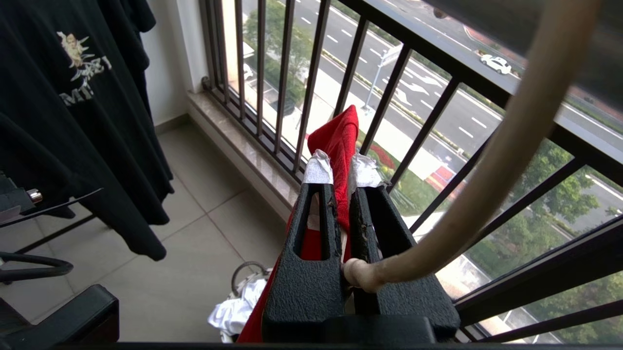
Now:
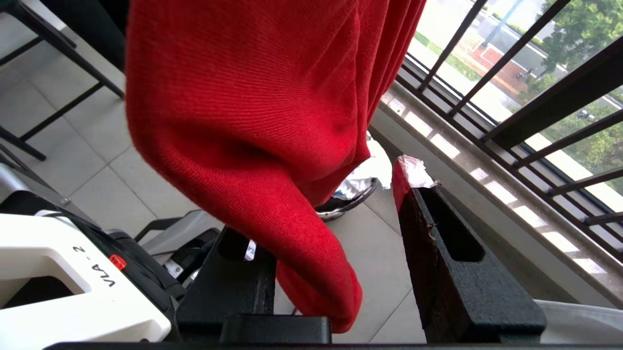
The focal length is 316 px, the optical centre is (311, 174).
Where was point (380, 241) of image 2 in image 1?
out of view
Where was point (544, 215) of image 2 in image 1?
out of view
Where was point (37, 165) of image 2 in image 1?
out of view
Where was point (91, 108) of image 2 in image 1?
[76, 233]
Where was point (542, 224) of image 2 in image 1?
out of view
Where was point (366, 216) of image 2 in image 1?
out of view
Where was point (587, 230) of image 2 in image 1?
out of view
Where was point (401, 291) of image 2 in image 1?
out of view
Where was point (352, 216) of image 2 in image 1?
out of view
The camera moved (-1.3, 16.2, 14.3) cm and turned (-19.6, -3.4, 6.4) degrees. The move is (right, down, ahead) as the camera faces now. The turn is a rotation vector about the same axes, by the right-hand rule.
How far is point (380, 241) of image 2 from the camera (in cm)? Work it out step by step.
Match in image 1: out of view, so can't triangulate
Depth by eye ≈ 124.0 cm
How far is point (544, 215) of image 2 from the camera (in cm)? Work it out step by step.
Match in image 1: out of view, so can't triangulate
Depth by eye ≈ 99.9 cm
